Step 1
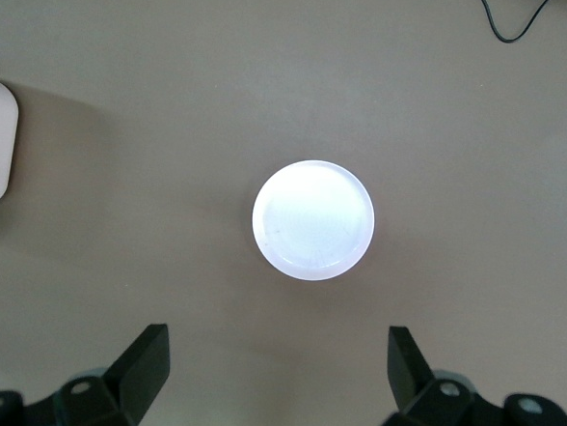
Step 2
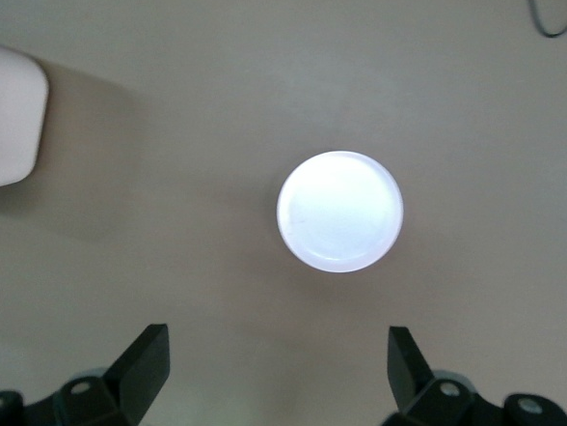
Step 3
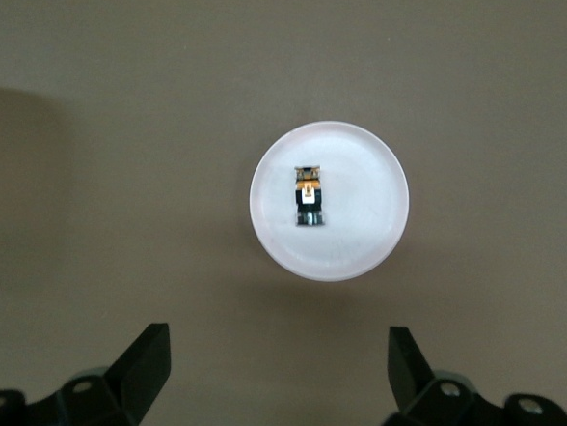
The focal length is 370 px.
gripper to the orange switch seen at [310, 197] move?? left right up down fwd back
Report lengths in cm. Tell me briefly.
1.7cm right, 3.1cm up and 26.8cm forward.
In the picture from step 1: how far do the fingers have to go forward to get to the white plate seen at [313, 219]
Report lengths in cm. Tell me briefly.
Around 41.3cm forward.
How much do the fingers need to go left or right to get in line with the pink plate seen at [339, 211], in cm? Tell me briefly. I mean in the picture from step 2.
6.4cm right, approximately.
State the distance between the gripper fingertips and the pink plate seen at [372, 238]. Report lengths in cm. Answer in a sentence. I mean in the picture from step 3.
The gap is 29.6cm.
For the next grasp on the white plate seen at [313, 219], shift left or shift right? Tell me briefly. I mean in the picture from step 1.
Right.
